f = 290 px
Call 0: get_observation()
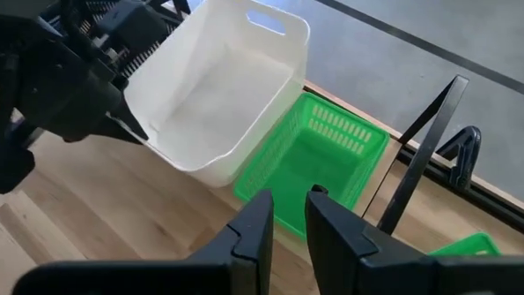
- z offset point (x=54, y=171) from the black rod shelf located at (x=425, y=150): 18 cm
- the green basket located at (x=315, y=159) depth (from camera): 39 cm
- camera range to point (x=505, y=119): 142 cm
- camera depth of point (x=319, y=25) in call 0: 176 cm
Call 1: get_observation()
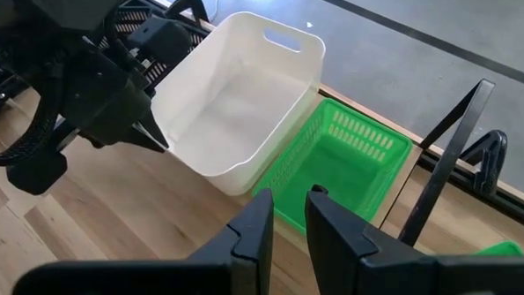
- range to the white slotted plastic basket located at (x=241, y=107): 44 cm
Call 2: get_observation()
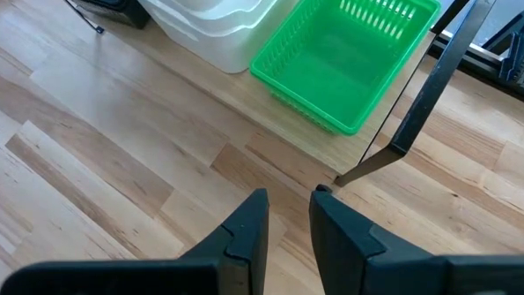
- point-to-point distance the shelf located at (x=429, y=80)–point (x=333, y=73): 16 cm
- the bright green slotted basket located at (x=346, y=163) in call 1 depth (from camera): 39 cm
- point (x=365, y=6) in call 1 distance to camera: 182 cm
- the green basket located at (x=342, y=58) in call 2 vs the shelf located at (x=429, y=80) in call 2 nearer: The shelf
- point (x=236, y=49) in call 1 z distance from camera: 47 cm
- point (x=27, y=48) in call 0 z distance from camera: 19 cm
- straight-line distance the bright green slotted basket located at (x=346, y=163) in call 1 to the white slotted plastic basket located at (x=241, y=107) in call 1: 18 cm
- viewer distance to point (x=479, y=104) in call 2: 34 cm
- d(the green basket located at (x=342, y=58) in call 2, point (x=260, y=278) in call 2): 29 cm
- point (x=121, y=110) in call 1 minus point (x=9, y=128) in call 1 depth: -28 cm
